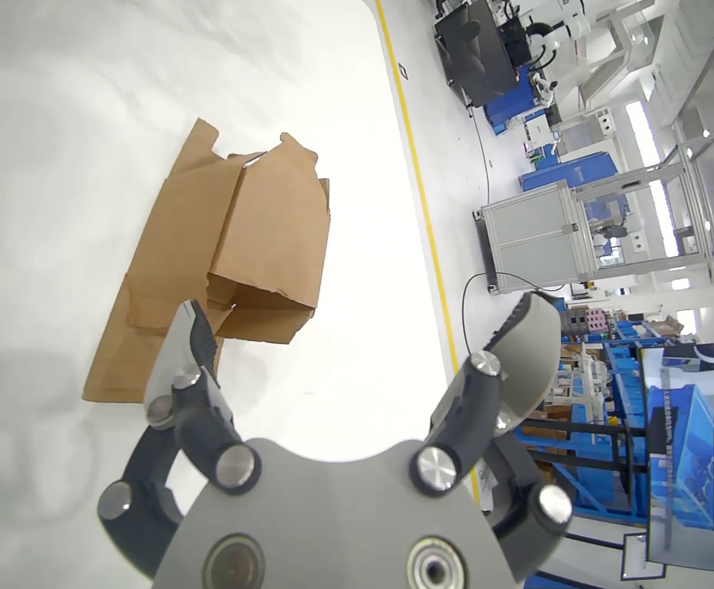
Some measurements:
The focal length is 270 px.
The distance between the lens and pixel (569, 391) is 2.09 m.
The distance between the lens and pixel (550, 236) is 2.57 m.
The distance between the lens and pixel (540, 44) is 2.53 m.
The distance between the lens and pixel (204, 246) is 0.17 m.
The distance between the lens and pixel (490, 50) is 2.79 m.
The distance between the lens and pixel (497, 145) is 5.14 m.
